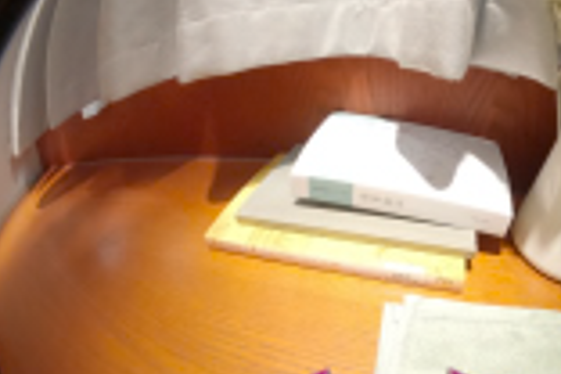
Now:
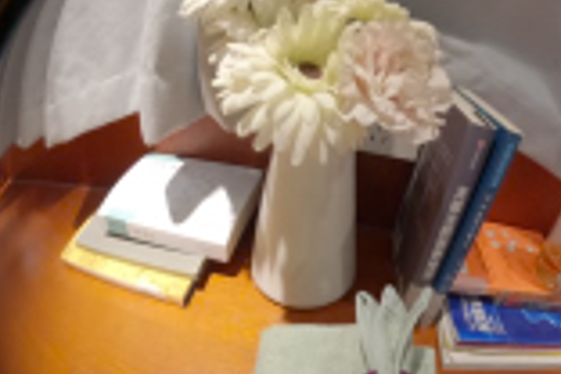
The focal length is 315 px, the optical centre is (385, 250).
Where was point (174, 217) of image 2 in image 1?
[431, 181]
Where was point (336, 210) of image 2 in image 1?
out of view
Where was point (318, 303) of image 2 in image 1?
out of view
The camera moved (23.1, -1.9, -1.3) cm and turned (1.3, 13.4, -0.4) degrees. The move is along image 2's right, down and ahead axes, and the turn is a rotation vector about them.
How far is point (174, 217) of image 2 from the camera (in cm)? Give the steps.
Same point in image 1: (431, 181)
Lens distortion: too large to triangulate
Depth by eye: about 31.7 cm
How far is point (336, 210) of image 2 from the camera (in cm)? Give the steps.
Same point in image 1: out of view, so can't triangulate
Depth by eye: about 30.1 cm
